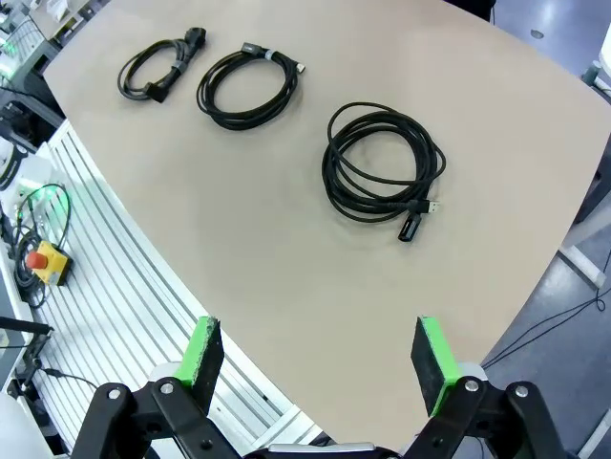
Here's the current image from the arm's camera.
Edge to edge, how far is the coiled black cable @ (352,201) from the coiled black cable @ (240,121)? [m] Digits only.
0.068
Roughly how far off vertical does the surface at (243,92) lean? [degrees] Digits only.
90
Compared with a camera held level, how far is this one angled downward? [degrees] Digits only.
69
